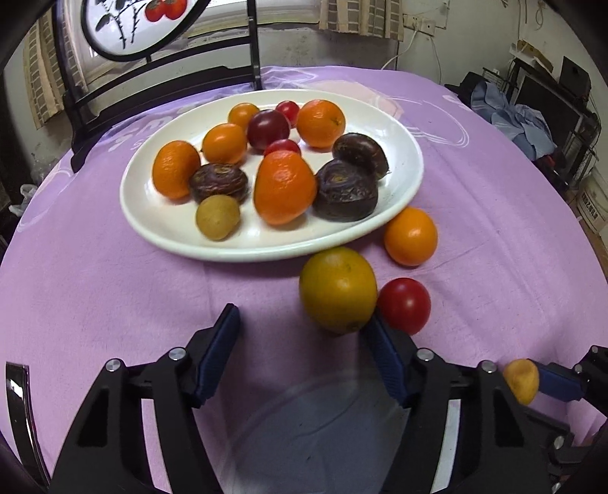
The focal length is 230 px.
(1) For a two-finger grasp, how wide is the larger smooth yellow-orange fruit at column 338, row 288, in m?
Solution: about 0.034m
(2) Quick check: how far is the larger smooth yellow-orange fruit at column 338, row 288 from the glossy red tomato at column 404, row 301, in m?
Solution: about 0.035m
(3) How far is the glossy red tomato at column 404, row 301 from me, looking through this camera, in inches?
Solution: about 4.0in
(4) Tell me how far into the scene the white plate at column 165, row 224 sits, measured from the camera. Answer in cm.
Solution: about 14.2cm
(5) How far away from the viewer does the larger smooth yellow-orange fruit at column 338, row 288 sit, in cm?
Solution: about 9.4cm
